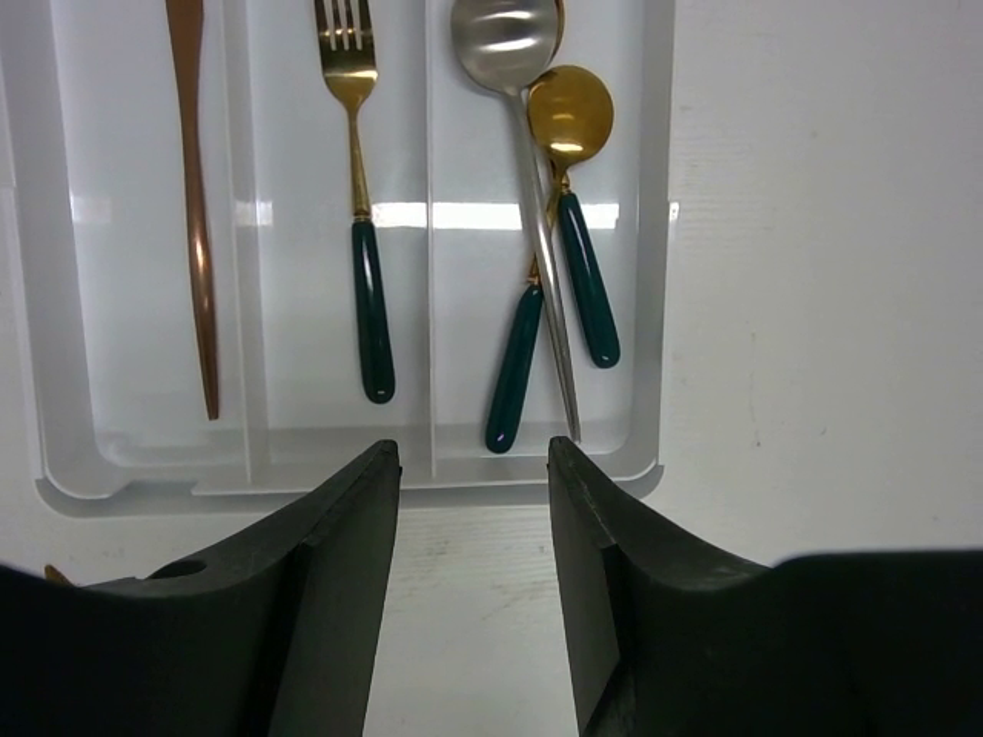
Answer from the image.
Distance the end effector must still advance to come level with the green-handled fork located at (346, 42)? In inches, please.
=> around 7.7 inches
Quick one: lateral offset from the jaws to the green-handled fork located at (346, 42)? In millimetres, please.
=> 58 millimetres to the left
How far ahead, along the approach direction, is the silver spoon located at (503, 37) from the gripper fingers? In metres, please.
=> around 0.194 metres
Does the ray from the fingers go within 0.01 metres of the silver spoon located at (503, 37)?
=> no
